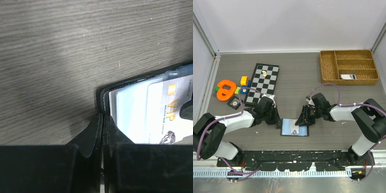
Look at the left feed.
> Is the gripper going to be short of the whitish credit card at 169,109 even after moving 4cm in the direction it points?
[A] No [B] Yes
[A] No
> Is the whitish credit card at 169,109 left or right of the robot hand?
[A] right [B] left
[A] right
